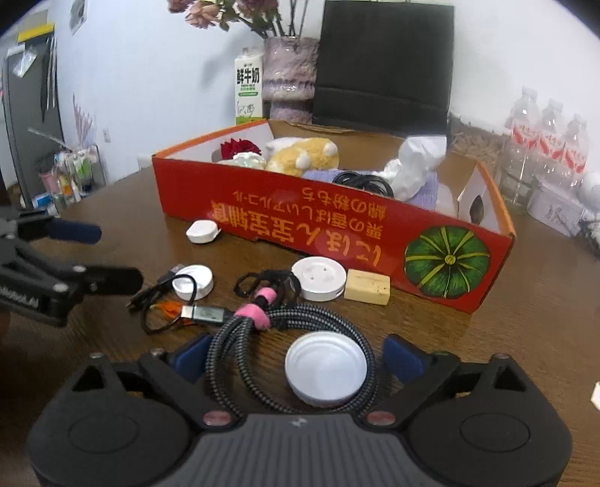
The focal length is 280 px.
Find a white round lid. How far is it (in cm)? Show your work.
Pixel: (325, 369)
Endpoints: (294, 394), (355, 341)
Apparent size = √((355 - 294)² + (394 - 341)²) = 81 px
True size ≈ 4.1 cm
Depth = focal length × true size / apparent size = 280 × 4.1 / 81 = 14.2 cm
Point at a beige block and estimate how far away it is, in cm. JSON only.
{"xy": [366, 287], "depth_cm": 18.9}
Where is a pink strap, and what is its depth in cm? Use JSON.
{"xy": [254, 315], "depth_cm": 15.1}
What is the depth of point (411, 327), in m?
0.176
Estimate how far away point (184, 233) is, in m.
0.262
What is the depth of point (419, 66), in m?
0.345
